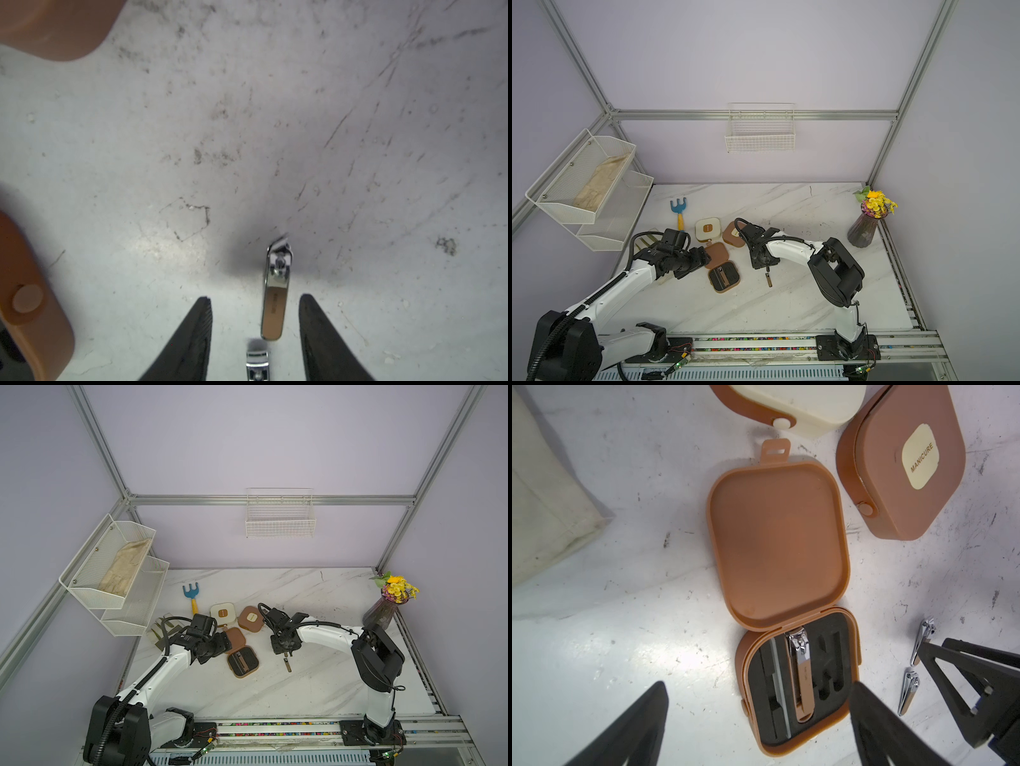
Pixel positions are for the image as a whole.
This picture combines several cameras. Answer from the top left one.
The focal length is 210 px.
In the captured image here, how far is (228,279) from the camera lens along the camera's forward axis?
118 millimetres

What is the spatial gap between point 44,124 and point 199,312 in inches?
4.26

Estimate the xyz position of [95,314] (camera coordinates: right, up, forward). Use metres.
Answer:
(-0.090, -0.065, 0.122)

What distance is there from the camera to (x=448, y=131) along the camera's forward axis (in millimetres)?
102

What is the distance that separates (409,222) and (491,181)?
43 mm

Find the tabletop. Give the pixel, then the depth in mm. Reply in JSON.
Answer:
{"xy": [381, 132], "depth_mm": 102}

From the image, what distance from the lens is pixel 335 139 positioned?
4.03 inches

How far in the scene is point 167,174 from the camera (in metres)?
0.106

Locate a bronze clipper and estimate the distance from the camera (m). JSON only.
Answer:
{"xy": [272, 296], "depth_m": 0.110}

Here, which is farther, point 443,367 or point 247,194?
point 443,367

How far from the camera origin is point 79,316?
122 mm

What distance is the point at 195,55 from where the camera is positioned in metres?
0.094

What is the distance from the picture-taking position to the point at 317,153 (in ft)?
0.341

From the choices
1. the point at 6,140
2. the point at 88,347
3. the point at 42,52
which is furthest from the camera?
the point at 88,347

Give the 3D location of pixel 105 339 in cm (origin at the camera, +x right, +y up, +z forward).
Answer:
(-8.6, -8.1, 12.5)

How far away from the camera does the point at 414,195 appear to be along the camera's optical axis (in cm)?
10.8

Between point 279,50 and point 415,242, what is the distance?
0.371ft

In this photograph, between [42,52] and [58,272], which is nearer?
[42,52]

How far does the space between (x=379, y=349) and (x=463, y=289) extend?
5.6 centimetres
